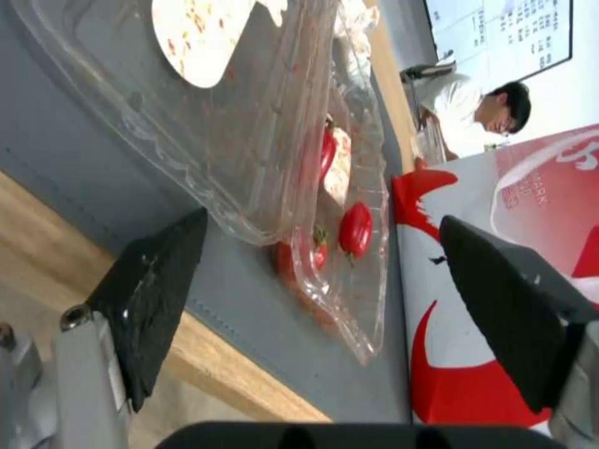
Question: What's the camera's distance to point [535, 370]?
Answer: 7.8 cm

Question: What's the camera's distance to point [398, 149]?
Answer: 54.7 cm

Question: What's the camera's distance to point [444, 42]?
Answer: 246.6 cm

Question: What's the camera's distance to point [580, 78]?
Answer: 238.2 cm

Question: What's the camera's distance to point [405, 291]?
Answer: 37.9 cm

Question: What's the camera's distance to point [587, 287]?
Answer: 23.2 cm

